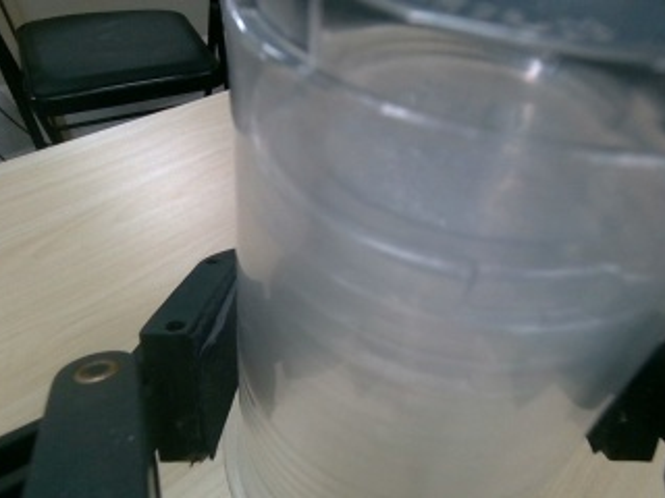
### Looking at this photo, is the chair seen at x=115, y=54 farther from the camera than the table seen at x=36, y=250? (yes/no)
Yes.

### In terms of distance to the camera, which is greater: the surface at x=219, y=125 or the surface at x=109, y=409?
The surface at x=219, y=125 is more distant.

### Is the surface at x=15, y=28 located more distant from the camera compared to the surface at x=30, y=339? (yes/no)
Yes.

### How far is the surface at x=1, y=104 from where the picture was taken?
It's 111.1 cm away.

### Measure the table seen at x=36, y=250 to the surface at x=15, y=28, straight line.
I get 113.0 cm.

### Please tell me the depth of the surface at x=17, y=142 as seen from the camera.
Its depth is about 117.3 cm.

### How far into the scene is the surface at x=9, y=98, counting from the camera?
Approximately 112.4 cm.

